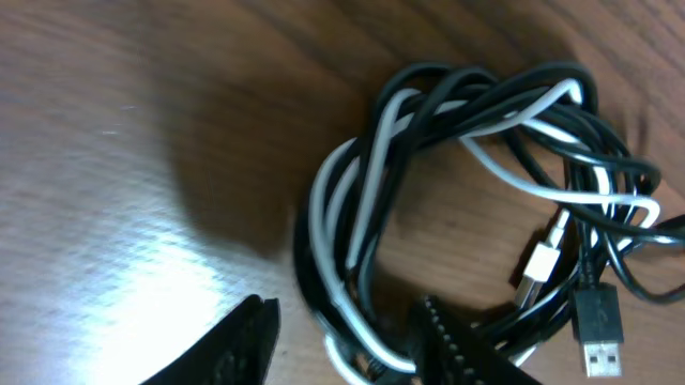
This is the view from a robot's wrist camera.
Depth to the surface at 404,26, please. No need to be exact.
10 centimetres
How far does the camera sit from the surface at 613,220? No need to be exact.
12 centimetres
distance from the surface at 438,17 to the surface at 88,242? No need to be exact.
12 centimetres
What's the as-the-crow-flies distance from the surface at 613,220 to the surface at 404,26? No need to be exact.
10 centimetres
Next: depth of the surface at 512,232 minus depth of the surface at 88,242. No need to be exact.
4 centimetres
depth from camera for the surface at 443,21
No need to be exact.
10 centimetres
Camera distance of the surface at 438,17? No need to be exact.
10 centimetres
